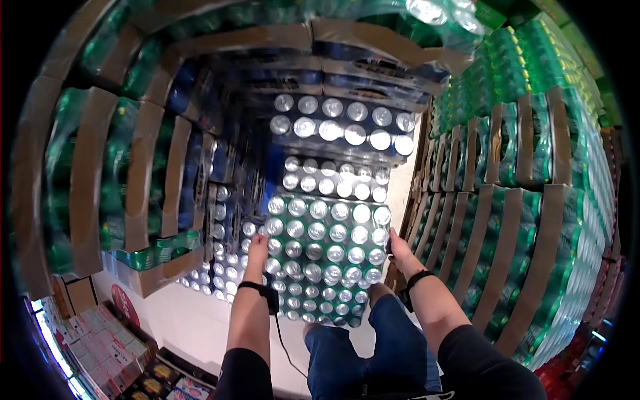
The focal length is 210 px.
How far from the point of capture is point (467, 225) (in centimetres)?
50.4

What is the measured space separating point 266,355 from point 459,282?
527 mm

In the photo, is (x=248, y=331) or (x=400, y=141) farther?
(x=400, y=141)

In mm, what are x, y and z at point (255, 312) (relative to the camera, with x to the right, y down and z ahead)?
(-137, 214, 373)

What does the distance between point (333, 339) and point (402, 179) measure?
2.959ft

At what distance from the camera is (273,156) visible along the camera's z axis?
95.3 cm

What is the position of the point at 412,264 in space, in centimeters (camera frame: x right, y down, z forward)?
(23.3, 14.2, 47.6)

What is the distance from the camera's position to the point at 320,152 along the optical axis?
2.305 feet

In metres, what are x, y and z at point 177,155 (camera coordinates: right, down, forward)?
(-0.316, -0.117, 0.361)

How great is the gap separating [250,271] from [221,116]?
1.413 ft

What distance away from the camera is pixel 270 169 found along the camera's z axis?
969mm

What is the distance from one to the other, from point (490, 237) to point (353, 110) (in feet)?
1.598

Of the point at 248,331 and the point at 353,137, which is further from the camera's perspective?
the point at 353,137

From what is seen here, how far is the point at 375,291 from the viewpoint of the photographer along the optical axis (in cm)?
79.7

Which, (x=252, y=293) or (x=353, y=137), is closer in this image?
(x=252, y=293)

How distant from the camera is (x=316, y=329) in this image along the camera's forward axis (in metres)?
0.736

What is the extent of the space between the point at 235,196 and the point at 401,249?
0.568m

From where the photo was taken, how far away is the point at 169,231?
366mm

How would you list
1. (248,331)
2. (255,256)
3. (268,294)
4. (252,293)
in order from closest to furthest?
(248,331) → (252,293) → (268,294) → (255,256)

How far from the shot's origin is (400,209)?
1116 mm

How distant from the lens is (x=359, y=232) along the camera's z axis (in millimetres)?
638

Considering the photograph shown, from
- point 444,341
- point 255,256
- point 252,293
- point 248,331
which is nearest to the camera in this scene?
point 444,341

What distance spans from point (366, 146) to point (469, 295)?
19.23 inches
